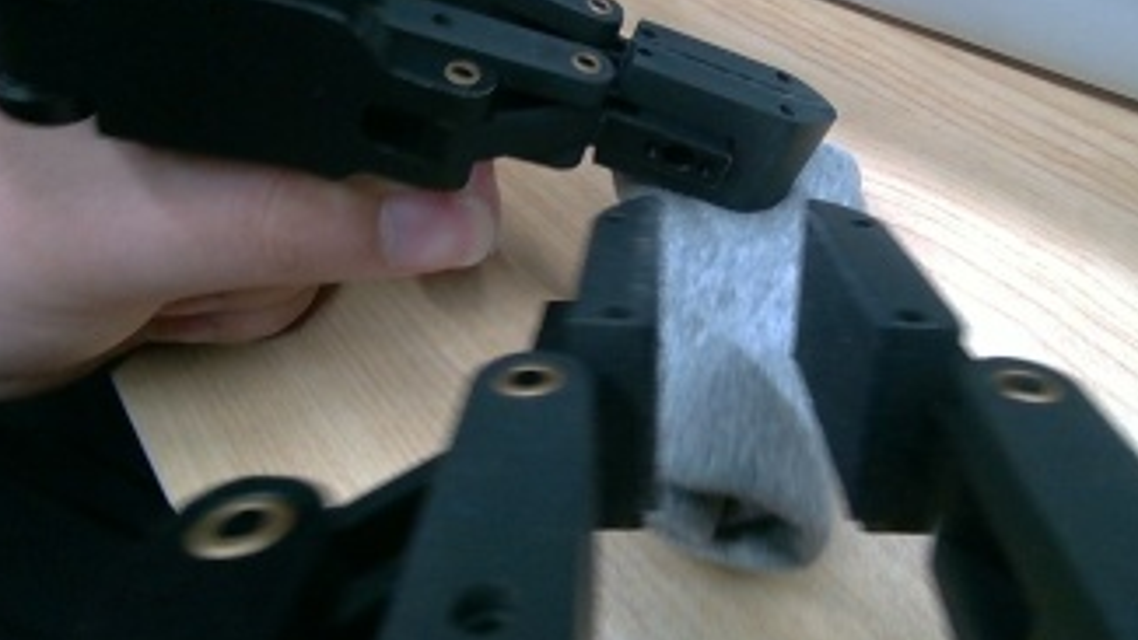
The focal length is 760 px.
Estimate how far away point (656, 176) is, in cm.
13.7
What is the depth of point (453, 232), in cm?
13.1
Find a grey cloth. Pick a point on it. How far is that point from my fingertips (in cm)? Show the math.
Where the fingertips would meet: at (727, 281), depth ≈ 11.2 cm
Grey cloth: at (747, 480), depth ≈ 9.4 cm
Forward = object depth - fingertip depth = 9.4 - 11.2 = -1.8 cm
Right of the fingertips ≈ 0.1 cm
Down from the fingertips ≈ 2.3 cm
Straight-line distance = sqrt(forward^2 + right^2 + down^2) = sqrt((-1.8)^2 + 0.1^2 + 2.3^2) = 2.9 cm
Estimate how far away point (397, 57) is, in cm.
10.8
